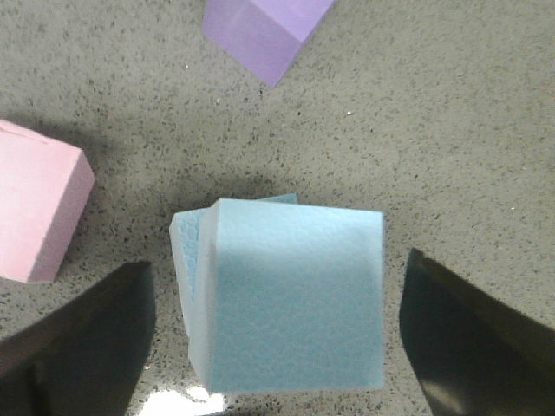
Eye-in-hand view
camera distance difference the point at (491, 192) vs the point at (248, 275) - 188 mm
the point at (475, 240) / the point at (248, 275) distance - 233 mm
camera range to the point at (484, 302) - 86 mm
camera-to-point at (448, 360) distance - 91 mm
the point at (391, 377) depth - 273 mm
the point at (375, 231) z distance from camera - 152 mm
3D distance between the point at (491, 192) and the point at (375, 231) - 213 mm
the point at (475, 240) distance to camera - 311 mm
